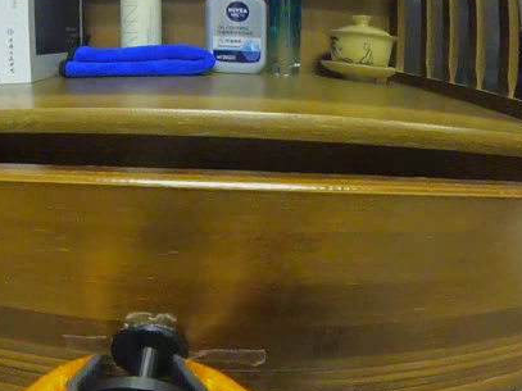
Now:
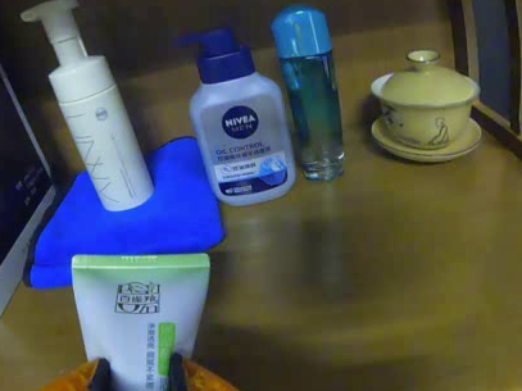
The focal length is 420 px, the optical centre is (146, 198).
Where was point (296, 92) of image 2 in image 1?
[275, 12]
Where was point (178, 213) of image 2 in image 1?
[184, 50]
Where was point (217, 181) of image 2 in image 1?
[213, 47]
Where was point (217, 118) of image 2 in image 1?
[224, 5]
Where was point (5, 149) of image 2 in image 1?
[68, 1]
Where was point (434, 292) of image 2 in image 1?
[357, 93]
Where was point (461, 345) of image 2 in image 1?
[379, 101]
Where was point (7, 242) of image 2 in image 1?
[51, 48]
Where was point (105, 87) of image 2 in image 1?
out of view
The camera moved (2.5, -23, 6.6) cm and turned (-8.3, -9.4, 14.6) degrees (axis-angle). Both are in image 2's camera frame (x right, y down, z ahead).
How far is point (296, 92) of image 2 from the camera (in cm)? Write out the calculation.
In image 1: (275, 12)
Lens distortion: too large to triangulate
Depth by eye ~ 25.9 cm
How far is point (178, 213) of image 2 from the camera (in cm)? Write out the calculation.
In image 1: (184, 50)
Lens distortion: too large to triangulate
Depth by eye ~ 26.7 cm
